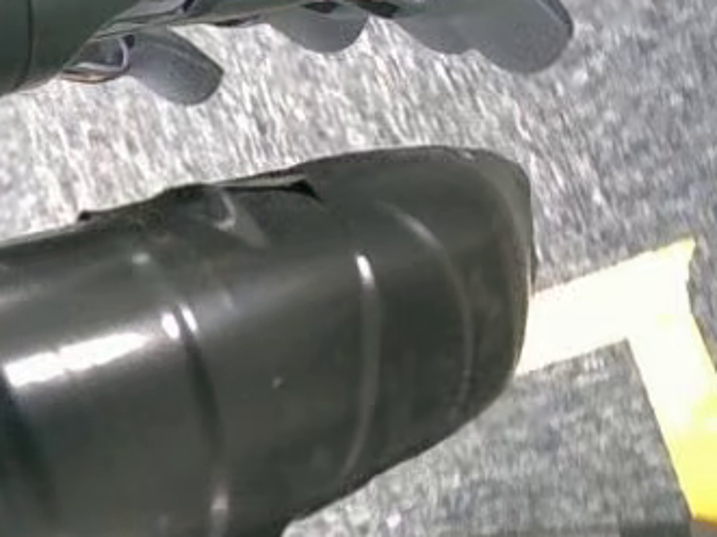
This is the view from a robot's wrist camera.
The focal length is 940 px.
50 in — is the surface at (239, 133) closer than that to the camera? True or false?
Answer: True.
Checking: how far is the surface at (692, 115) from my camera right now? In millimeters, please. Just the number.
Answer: 598
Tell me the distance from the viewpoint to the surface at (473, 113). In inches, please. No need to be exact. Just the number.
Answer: 26
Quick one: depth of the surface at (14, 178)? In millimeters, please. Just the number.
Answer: 857
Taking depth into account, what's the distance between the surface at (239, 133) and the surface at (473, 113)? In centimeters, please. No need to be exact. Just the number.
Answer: 20
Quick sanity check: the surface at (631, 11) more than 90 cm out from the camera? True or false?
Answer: False.
